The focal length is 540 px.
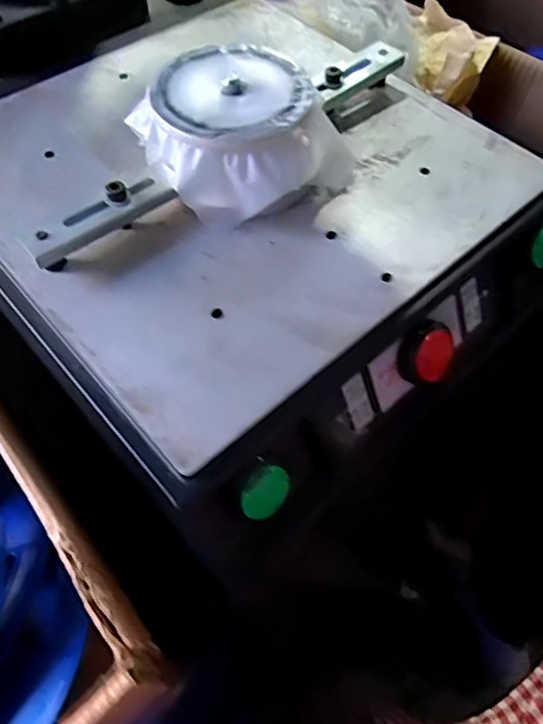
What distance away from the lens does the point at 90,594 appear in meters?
0.264

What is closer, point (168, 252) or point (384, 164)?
point (168, 252)

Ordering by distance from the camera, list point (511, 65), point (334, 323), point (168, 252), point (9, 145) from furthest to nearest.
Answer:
point (511, 65) > point (9, 145) > point (168, 252) > point (334, 323)

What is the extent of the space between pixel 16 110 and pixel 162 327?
247mm

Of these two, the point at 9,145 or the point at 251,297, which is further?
the point at 9,145

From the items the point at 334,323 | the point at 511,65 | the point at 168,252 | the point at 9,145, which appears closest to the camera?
the point at 334,323

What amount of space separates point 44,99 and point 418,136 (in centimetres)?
30.2

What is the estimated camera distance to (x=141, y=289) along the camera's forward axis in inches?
13.31

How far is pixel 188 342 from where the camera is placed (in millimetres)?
319

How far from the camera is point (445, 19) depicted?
0.577m

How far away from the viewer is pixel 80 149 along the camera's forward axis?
16.07 inches

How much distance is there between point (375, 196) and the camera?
0.388 metres

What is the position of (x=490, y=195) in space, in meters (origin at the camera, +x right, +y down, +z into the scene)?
(0.158, -0.119, 0.388)

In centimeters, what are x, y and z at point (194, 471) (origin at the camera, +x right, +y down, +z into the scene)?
(-4.0, 5.7, 27.9)

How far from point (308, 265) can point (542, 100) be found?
0.408m

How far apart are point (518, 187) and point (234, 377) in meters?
0.261

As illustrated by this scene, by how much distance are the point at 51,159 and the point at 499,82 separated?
480 millimetres

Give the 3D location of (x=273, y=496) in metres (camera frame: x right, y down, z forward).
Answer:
(0.001, 0.077, 0.310)

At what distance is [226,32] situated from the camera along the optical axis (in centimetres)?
50.5

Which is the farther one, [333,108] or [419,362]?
[333,108]

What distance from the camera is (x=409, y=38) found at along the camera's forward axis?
57.5 centimetres

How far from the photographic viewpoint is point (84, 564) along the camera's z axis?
0.896 feet

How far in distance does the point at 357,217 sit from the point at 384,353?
0.101 metres
